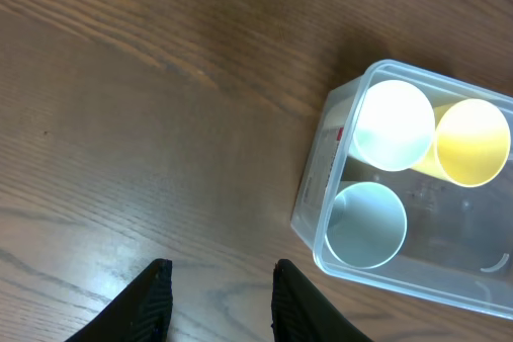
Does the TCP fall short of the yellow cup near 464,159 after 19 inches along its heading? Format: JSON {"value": false}
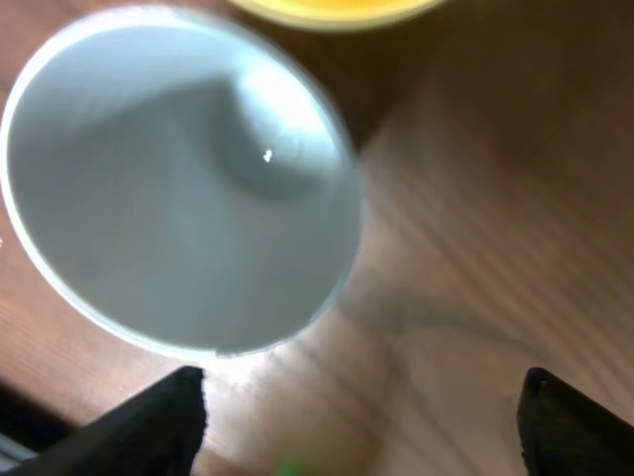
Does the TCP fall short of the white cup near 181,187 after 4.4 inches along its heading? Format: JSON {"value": false}
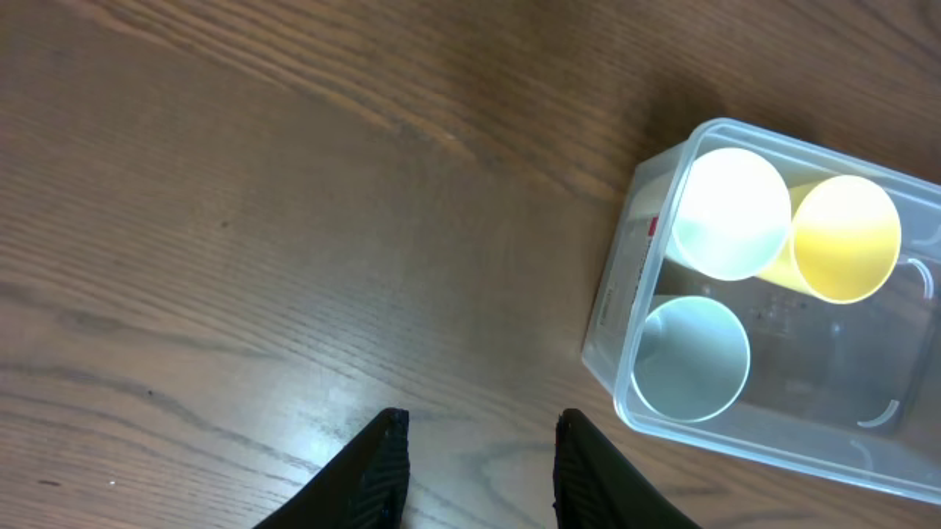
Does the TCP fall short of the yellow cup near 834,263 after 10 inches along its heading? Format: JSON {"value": false}
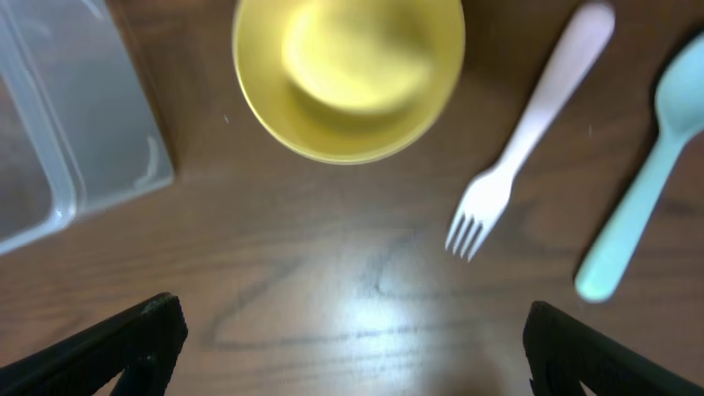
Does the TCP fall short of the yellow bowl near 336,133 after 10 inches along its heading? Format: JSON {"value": false}
